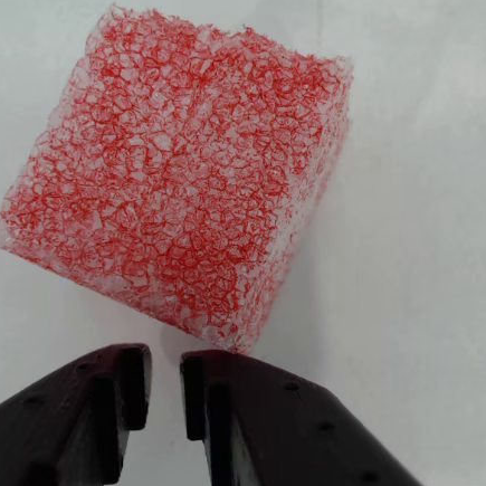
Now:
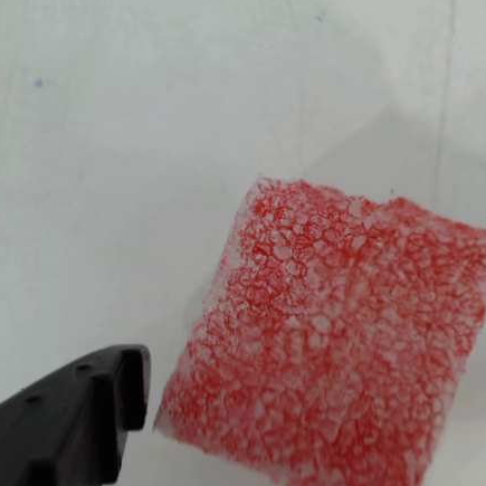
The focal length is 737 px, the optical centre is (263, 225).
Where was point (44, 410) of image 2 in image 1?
on the gripper
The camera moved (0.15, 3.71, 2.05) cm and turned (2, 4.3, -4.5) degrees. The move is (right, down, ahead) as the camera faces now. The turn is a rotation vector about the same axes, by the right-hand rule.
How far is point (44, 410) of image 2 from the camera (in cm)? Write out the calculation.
Same point in image 1: it moves with the camera, so can't triangulate
Depth by eye ≈ 9.6 cm
